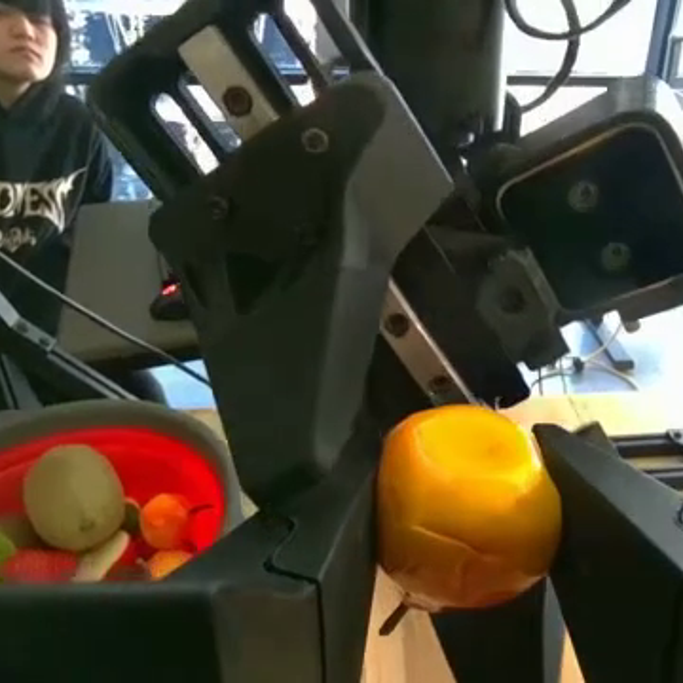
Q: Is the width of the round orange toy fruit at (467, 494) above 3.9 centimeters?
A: No
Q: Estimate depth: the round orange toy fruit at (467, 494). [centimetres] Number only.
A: 8.3
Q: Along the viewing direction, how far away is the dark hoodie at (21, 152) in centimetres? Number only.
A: 119.5
